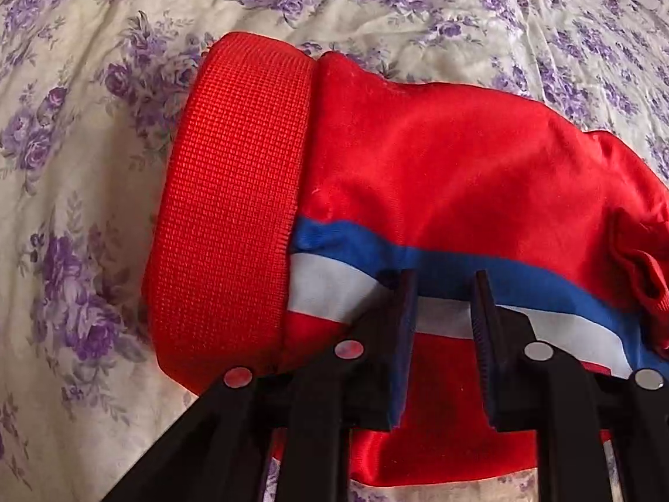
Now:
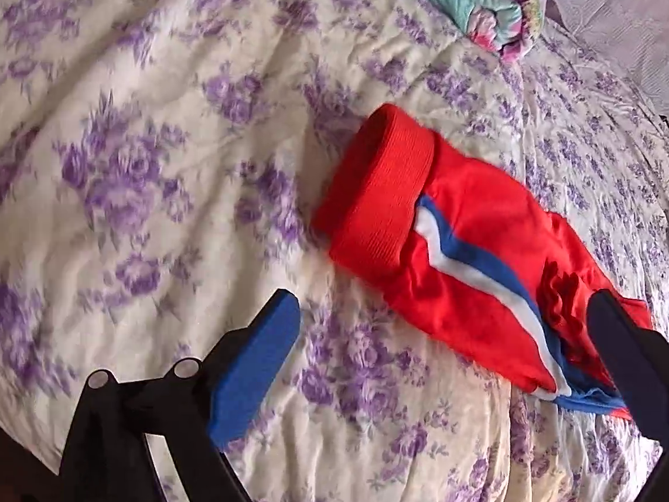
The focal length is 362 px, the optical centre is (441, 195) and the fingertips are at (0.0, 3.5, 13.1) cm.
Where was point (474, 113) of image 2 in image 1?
[439, 11]
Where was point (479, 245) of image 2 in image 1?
[468, 251]
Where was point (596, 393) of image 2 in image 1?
out of view
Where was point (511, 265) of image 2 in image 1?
[539, 255]
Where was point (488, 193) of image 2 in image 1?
[472, 142]
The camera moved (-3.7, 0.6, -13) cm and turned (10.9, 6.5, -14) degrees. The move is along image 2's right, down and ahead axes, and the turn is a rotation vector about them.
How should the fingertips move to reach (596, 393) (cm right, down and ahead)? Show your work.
In image 1: out of view, so can't triangulate
Estimated depth ~ 28.1 cm
Right of the camera ~ 14.6 cm
Down from the camera ~ 18.7 cm
From the fingertips = (right, down, depth) - fingertips = (14.6, 18.7, 28.1) - (0.0, 3.5, 13.1) = (14.6, 15.2, 15.0) cm
Between the fingers? no
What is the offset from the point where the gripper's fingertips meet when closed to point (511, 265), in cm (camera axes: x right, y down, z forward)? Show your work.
In image 1: (539, 255)
Lens distortion: small
Without the rotation = (539, 255) rotated by (-10.9, -6.5, 14) degrees = (474, 344)
Shift in y = 344 - 265 = 79 px
Pixels from centre = 344 - 195 = 149 px
Depth = (focal length * move down - pixels from centre * move ahead) / shift = (362 * 0.6 - 149 * (-13)) / 79 = (217.2 - (-1937)) / 79 = 2154.2 / 79 = 27.3 cm
Right of the camera ~ 5.4 cm
Down from the camera ~ 5.5 cm
From the fingertips = (right, down, depth) - fingertips = (5.4, 5.5, 27.3) - (0.0, 3.5, 13.1) = (5.4, 2.0, 14.2) cm
Between the fingers? no
